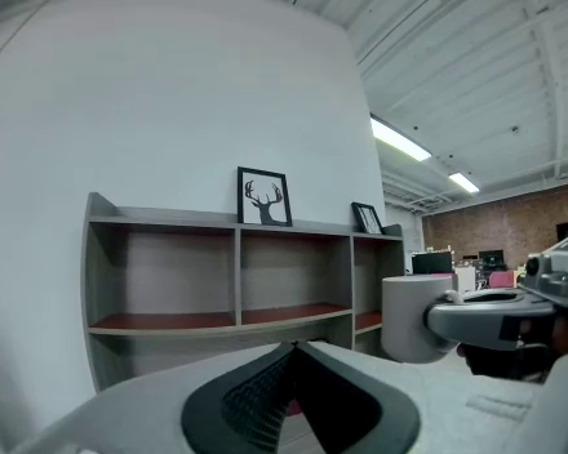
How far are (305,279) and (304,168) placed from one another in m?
0.375

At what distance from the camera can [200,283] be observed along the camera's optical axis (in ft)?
1.531

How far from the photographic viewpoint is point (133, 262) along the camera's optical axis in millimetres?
413

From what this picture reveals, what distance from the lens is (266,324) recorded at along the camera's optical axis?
0.387m

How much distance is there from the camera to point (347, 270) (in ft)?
1.675

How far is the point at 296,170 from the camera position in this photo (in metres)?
0.649

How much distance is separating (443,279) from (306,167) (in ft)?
1.941

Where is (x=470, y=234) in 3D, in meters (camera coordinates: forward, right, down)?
(3.549, 4.488, 0.059)

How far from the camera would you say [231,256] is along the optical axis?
430mm

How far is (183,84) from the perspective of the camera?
554mm

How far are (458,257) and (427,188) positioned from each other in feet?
6.379

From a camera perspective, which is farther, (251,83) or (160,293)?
(251,83)

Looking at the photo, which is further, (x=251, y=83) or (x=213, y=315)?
(x=251, y=83)

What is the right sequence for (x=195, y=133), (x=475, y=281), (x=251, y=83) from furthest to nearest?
(x=475, y=281) → (x=251, y=83) → (x=195, y=133)

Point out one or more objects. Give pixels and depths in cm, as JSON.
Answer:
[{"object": "shelf", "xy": [235, 294], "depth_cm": 38.0}, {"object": "cup", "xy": [417, 316], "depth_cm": 13.7}]

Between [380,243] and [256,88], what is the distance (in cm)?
73.3

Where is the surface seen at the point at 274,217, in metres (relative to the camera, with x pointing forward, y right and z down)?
(0.536, -0.027, -0.027)

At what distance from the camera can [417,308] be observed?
0.454 feet
